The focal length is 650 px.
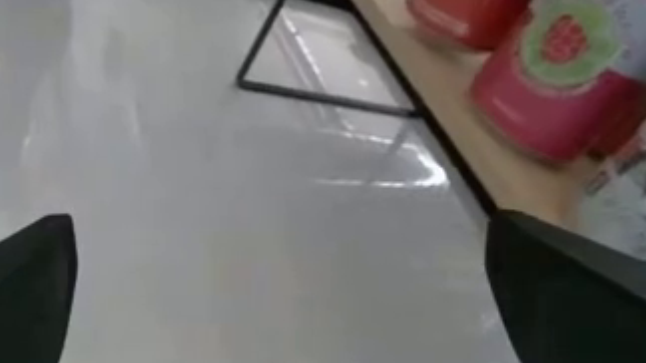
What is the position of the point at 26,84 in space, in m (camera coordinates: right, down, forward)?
(-0.202, -0.066, 0.416)

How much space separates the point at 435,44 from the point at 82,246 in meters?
0.232

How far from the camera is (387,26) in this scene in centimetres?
39.2

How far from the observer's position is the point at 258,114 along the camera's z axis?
524mm

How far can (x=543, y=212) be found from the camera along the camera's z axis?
0.307 m

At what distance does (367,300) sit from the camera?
0.431 m

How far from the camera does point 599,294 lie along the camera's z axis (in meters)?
0.086

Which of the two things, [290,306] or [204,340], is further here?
[290,306]

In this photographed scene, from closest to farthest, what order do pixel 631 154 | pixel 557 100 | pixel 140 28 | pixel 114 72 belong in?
pixel 631 154
pixel 557 100
pixel 114 72
pixel 140 28

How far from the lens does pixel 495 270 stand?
110 millimetres

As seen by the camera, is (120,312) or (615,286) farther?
(120,312)

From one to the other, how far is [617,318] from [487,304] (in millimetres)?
421

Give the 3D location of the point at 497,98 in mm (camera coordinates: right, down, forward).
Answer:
(83, -41, 332)

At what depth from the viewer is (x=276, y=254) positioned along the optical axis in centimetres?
41.9

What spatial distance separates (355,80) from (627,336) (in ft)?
1.892

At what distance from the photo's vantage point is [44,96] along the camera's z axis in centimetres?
41.5

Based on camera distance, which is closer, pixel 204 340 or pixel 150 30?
pixel 204 340

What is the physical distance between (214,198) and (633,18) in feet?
0.841

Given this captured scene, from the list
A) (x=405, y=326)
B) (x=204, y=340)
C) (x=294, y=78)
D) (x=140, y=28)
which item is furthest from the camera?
(x=294, y=78)

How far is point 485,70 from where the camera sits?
0.343 metres

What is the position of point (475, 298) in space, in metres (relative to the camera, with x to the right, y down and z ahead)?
(0.106, 0.082, 0.490)

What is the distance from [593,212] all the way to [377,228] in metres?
0.210

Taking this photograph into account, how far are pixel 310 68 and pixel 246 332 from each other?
1.048ft
